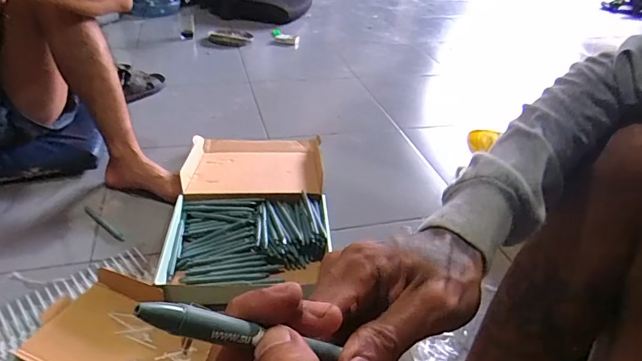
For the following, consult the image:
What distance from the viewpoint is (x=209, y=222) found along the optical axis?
886mm

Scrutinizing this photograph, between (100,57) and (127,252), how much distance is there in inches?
15.84

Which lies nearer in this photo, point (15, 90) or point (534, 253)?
point (534, 253)

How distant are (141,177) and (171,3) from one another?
139.5 cm

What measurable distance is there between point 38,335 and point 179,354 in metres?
0.21

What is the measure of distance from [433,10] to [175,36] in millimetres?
1402

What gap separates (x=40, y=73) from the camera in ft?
3.27

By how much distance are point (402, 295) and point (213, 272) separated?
0.62m

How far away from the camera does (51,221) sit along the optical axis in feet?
2.90

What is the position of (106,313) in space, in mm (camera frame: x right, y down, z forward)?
(-349, 218, 718)

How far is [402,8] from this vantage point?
2.39 m

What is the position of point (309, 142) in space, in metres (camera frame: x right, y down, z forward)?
(-0.030, -0.099, 1.154)

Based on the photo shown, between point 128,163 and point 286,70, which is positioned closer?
point 128,163

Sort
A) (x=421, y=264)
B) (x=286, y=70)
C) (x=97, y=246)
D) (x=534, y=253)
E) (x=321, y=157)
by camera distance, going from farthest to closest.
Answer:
(x=286, y=70) > (x=321, y=157) > (x=97, y=246) > (x=534, y=253) > (x=421, y=264)

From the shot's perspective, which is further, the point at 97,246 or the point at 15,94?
the point at 15,94

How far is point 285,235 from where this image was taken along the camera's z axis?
0.84m

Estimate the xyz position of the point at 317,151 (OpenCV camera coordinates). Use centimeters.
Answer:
(-1.0, -7.4, 113.7)

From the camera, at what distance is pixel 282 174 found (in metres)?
1.02

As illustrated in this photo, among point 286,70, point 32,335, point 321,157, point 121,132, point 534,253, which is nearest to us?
point 534,253

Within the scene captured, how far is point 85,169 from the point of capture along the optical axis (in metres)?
1.01

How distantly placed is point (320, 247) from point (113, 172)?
1.606 feet

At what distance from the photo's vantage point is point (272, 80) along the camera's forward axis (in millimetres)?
1578

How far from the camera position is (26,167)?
3.193 feet
